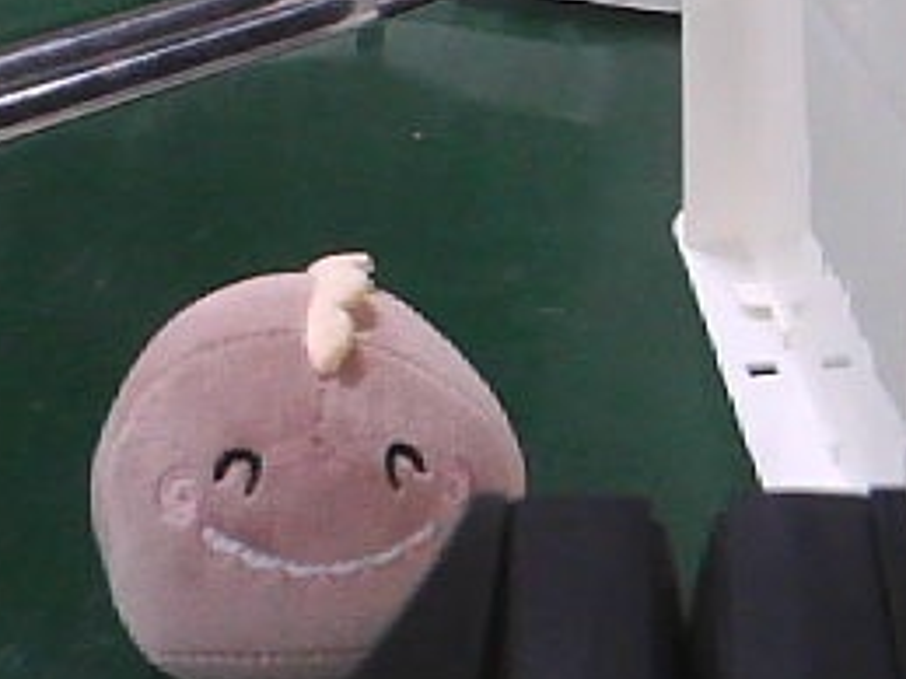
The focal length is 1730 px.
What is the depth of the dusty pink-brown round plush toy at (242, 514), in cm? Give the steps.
Real size ≈ 7.8 cm
Opposite edges: (128, 629), (432, 325)
Apparent size = √((432 − 128)² + (629 − 325)²) = 430 px
Depth = focal length × real size / apparent size = 1730 × 7.8 / 430 = 31.4 cm
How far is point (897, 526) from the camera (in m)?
0.103
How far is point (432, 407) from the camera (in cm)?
32.4
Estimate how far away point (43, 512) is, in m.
0.397
